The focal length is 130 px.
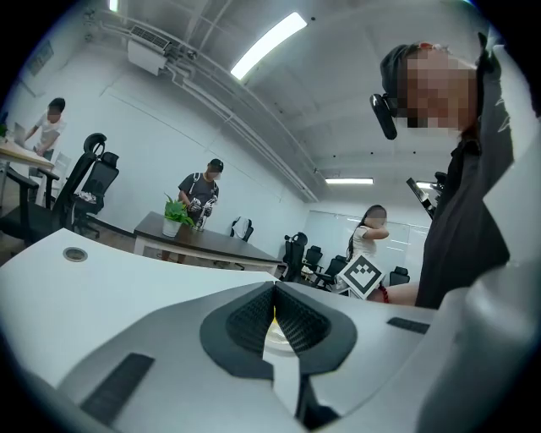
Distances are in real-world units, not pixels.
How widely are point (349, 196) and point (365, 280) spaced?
456.1cm

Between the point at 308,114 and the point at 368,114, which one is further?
the point at 308,114

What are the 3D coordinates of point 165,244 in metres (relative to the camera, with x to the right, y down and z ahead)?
(-0.582, 0.146, 0.570)

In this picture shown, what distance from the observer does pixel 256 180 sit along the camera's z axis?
3383 mm

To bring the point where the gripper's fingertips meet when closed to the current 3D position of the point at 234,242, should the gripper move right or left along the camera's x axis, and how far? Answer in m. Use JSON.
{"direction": "left", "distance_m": 0.422}

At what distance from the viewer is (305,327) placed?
0.068 metres

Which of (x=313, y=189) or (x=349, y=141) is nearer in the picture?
(x=349, y=141)

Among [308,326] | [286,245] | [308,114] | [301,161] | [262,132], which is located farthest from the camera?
[286,245]

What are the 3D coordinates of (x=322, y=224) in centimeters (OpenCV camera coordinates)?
(176.3, 22.9, 431.3)

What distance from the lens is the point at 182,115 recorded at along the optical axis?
1.886 meters

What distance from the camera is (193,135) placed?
2.165 meters

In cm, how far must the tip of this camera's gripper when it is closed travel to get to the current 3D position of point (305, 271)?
303.0

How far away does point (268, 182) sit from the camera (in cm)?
365.7

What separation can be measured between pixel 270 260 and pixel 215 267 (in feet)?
5.691

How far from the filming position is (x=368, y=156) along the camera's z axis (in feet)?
9.268

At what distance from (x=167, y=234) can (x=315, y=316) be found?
2.742 ft

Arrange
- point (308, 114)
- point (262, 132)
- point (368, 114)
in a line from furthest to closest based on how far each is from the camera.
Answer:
point (262, 132) → point (308, 114) → point (368, 114)

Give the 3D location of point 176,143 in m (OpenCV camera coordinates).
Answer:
(-1.902, -1.484, 1.972)

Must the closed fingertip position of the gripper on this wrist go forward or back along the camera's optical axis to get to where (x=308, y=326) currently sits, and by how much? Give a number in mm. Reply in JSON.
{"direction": "back", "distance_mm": 44}

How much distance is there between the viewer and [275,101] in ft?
8.057

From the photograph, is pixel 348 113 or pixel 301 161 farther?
pixel 301 161

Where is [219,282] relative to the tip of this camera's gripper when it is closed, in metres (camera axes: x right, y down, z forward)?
(-0.200, 0.180, 0.308)

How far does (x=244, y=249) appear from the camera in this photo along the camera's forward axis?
4.050ft

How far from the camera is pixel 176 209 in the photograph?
0.634 m

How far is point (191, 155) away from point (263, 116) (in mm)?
1871

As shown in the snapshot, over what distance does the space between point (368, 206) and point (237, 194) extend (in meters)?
3.849

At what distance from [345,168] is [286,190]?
2.085 m
